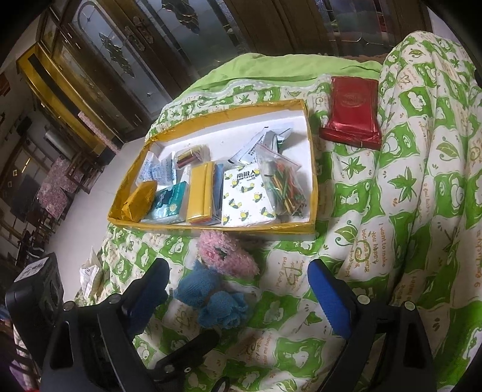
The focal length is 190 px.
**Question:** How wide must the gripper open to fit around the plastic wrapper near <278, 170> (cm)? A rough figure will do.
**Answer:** I'd say 3 cm.

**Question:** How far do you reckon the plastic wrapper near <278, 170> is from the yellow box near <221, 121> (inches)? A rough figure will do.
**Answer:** About 6 in, straight-line.

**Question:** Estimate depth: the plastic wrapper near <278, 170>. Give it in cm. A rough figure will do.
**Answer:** That's 17 cm.

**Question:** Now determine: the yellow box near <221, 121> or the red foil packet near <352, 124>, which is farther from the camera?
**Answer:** The yellow box, by depth.

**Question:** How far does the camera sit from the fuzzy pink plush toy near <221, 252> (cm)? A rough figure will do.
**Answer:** Depth: 14 cm.

